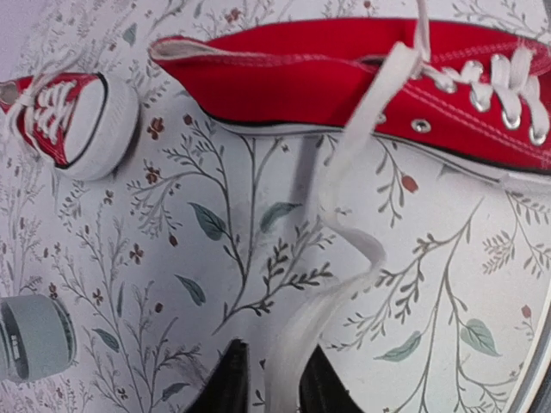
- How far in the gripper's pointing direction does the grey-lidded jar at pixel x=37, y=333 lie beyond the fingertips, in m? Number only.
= 0.047
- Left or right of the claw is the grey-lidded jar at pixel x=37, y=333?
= left
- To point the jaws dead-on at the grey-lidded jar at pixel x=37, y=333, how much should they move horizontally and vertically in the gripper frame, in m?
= left 0.198, down 0.087
